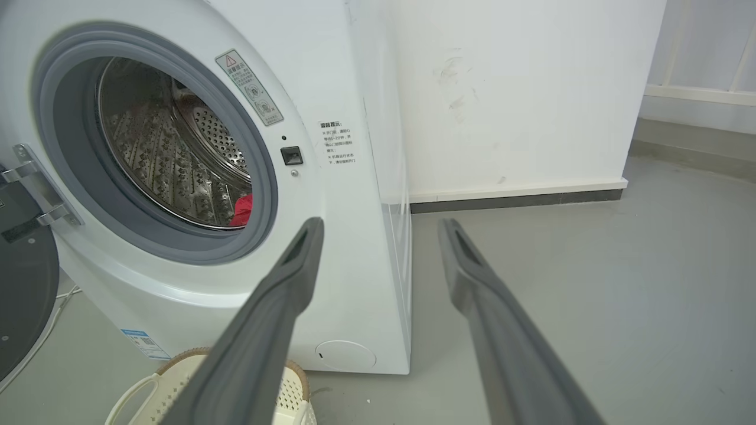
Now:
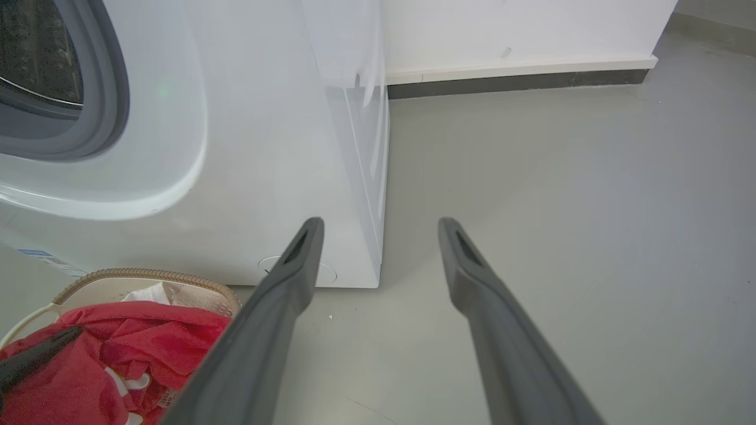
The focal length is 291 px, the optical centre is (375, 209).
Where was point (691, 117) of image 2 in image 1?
[665, 226]
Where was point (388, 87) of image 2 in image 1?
[411, 205]
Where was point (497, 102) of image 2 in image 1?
[499, 216]
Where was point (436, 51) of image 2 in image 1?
[447, 180]
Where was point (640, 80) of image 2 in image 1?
[618, 197]
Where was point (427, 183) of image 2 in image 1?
[446, 283]
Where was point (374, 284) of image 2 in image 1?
[406, 371]
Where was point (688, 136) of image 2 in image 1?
[664, 242]
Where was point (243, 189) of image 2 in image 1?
[324, 288]
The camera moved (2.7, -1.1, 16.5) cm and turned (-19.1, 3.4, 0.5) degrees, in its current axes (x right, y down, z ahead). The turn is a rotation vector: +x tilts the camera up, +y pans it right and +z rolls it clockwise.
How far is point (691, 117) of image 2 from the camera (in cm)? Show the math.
In image 1: (665, 226)
Lens distortion: too large to triangulate
Depth ≈ 65.2 cm
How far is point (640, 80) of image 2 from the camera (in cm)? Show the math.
In image 1: (618, 197)
Lens distortion: too large to triangulate
Depth ≈ 74.4 cm
